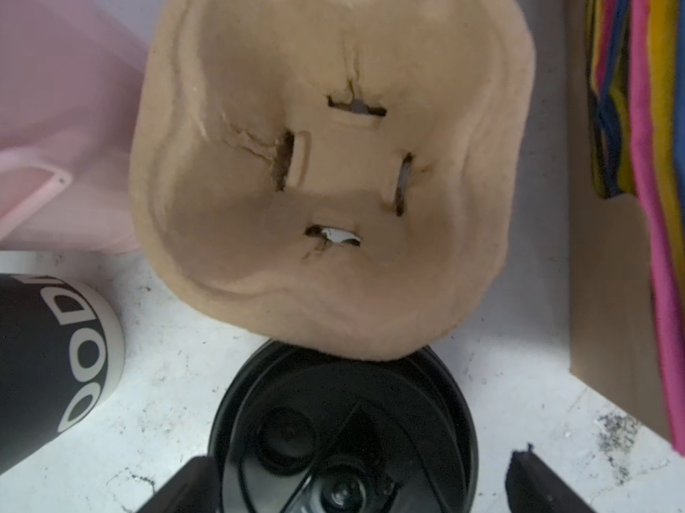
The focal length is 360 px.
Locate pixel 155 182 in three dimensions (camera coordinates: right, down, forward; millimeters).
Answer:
(-53, -19, 106)

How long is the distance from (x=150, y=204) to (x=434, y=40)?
0.10m

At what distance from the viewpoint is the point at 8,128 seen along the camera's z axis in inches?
3.43

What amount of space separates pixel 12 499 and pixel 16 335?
0.396ft

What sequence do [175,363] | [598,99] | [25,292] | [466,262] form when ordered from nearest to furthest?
[466,262]
[598,99]
[25,292]
[175,363]

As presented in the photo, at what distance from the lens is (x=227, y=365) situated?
16.6 centimetres

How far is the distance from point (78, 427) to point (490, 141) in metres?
0.21

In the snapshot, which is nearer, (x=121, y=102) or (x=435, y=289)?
(x=435, y=289)

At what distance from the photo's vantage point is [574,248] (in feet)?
0.45

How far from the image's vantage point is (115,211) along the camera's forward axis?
13.2 centimetres

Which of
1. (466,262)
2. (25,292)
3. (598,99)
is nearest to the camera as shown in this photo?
(466,262)

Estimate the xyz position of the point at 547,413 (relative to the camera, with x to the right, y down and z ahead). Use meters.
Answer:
(0.085, 0.061, 0.145)

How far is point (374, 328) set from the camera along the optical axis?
0.10 m

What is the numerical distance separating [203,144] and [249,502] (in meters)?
0.10

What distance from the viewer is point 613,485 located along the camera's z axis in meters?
0.14

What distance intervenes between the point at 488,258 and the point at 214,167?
84 mm

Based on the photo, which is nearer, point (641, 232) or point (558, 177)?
point (641, 232)

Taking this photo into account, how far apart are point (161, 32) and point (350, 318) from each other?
0.09 metres

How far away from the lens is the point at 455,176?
0.10m

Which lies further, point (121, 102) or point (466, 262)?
point (121, 102)

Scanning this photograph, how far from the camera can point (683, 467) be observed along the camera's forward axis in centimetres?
13.7

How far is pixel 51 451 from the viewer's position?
0.18 meters

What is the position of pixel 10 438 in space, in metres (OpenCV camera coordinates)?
(-0.107, 0.055, 0.120)
